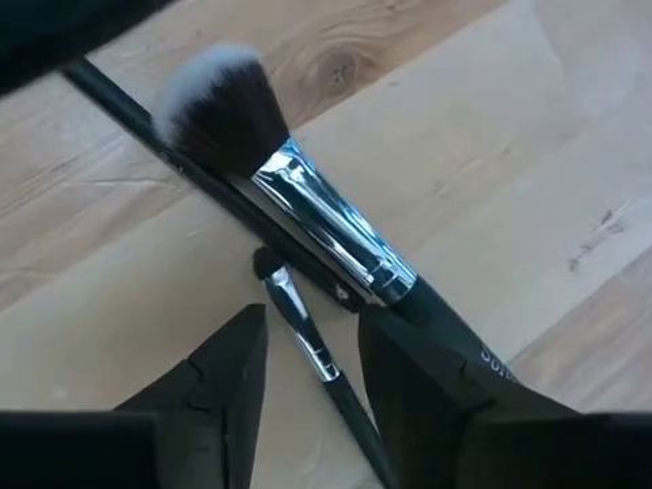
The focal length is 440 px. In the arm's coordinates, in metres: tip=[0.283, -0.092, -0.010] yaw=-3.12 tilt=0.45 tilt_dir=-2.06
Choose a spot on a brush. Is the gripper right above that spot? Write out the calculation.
Brush: pixel (269, 269)
Spot straight below the gripper: (314, 325)
Error right in the image ≈ -0.012 m
Error up in the image ≈ 0.014 m
Image right, in the arm's axes = (cos(yaw), sin(yaw)) = (cos(-3.12), sin(-3.12)) = (-1.000, -0.022)
Image up, in the arm's axes = (-sin(yaw), cos(yaw)) = (0.022, -1.000)
Move = error right × image right + error up × image up = -0.012 × (-1.000, -0.022) + 0.014 × (0.022, -1.000) = (0.012, -0.014) m
New position = tip + move = (0.283, -0.092) + (0.012, -0.014) = (0.295, -0.106) m
Length of the move = √(0.012² + (-0.014)²) = 0.018 m
Lined up (within 0.02 m)? 0.018 < 0.02, so yes
